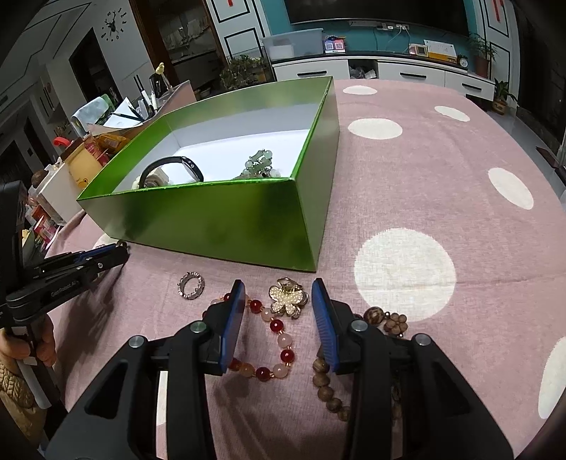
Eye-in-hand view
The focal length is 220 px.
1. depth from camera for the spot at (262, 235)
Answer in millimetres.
116 mm
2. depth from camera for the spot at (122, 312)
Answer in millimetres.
146 mm
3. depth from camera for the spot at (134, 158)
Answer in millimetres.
254 mm
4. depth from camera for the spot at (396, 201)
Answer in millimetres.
157 mm
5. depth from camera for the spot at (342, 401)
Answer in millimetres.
81 mm
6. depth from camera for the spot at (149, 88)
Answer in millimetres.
1880 mm
